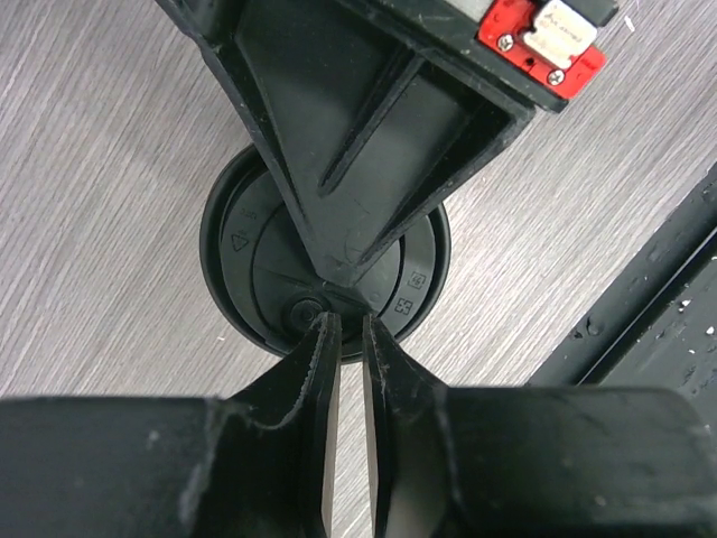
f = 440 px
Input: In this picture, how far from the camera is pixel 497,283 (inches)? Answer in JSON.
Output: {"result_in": 10.4}
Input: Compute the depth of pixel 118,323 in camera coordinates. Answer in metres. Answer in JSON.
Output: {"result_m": 0.250}
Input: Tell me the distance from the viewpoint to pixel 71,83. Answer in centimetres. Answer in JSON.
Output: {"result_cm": 21.8}
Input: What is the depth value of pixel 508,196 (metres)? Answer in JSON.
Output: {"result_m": 0.252}
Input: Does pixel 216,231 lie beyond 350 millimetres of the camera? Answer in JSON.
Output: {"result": false}
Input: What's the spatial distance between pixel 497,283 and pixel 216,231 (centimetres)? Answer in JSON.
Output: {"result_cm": 17.7}
